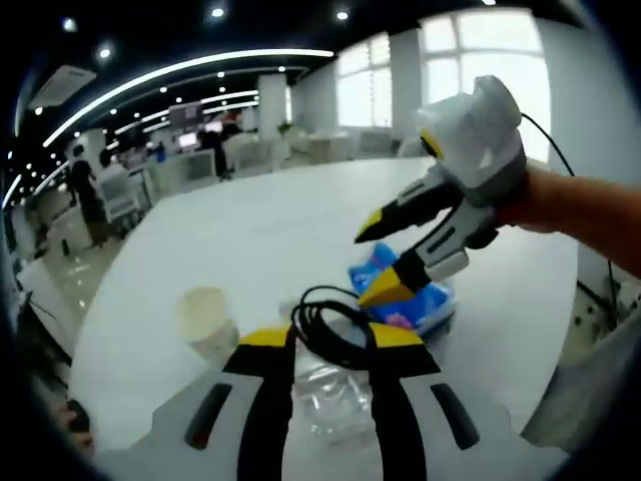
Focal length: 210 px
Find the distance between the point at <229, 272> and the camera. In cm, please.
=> 34.3 cm.
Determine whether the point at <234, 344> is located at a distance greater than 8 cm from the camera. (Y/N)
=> Y
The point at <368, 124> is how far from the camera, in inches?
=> I'd say 134.5 in.
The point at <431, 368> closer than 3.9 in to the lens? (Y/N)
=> Y
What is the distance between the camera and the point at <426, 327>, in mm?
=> 198 mm from the camera.
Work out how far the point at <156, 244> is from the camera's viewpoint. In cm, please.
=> Around 43.8 cm.
